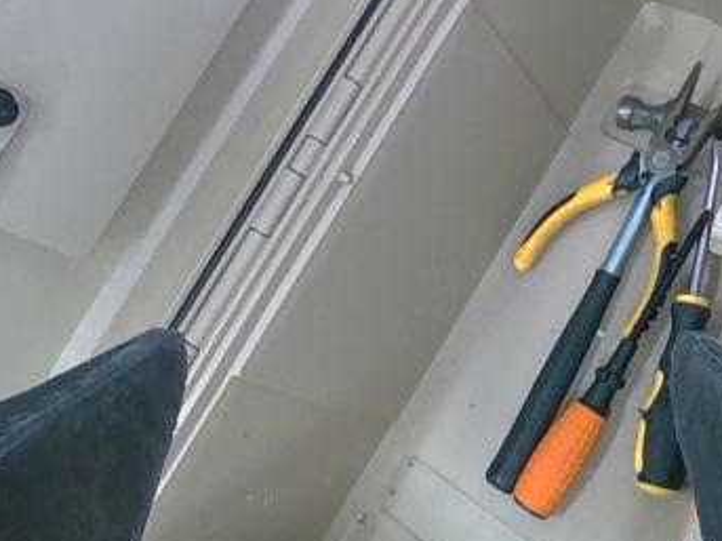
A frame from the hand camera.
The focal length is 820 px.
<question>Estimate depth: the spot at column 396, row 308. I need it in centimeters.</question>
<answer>around 44.4 centimeters</answer>
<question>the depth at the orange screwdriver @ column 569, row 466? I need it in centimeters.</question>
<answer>around 42.3 centimeters</answer>
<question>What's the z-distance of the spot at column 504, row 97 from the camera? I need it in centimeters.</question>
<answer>around 42.6 centimeters</answer>
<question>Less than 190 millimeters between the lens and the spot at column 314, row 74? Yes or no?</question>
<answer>no</answer>
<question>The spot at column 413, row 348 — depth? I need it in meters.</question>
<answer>around 0.477 meters</answer>
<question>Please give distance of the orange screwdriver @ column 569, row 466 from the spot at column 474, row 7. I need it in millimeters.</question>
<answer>around 238 millimeters</answer>
